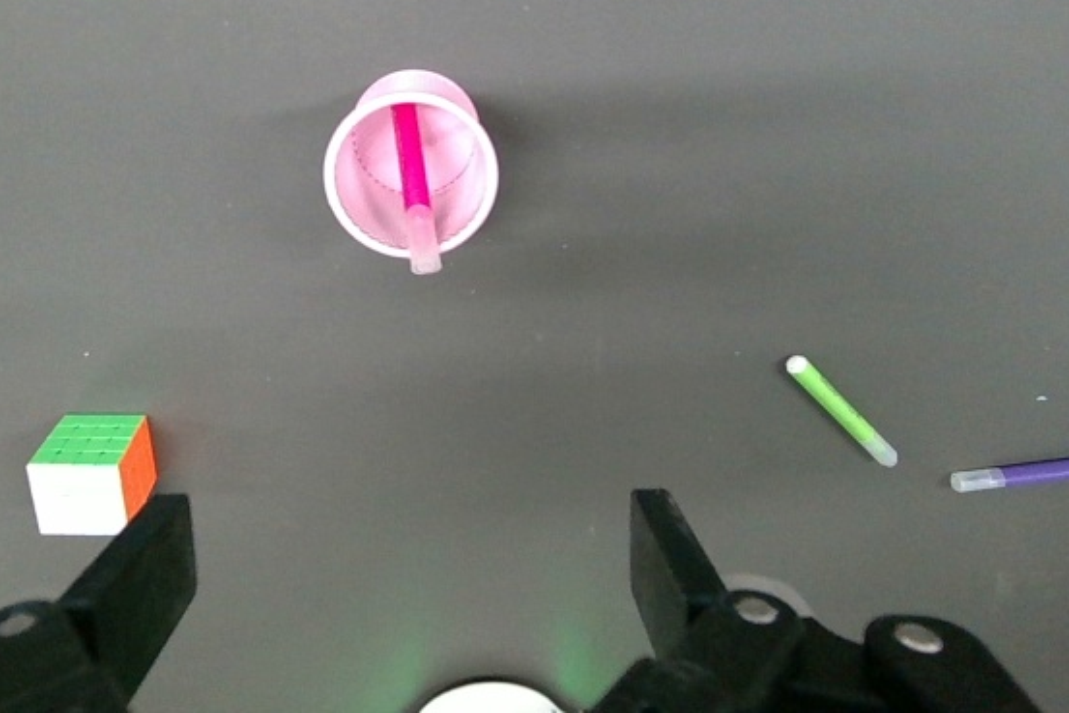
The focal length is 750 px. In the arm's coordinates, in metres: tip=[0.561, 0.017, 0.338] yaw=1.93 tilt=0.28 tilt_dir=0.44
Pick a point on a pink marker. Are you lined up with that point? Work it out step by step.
Pink marker: at (420, 219)
Spot straight below the gripper: (430, 211)
Offset right in the image ≈ -0.004 m
Offset up in the image ≈ -0.003 m
Image right, in the arm's axes = (cos(yaw), sin(yaw)) = (cos(1.93), sin(1.93)) = (-0.352, 0.936)
Image up, in the arm's axes = (-sin(yaw), cos(yaw)) = (-0.936, -0.352)
Move = offset right × image right + offset up × image up = -0.004 × (-0.352, 0.936) + (-0.003) × (-0.936, -0.352) = (0.004, -0.003) m
New position = tip + move = (0.561, 0.017) + (0.004, -0.003) = (0.565, 0.014) m
Length of the move = √(0.004² + (-0.003)²) = 0.005 m
Lined up (within 0.02 m)? 0.005 < 0.02, so yes
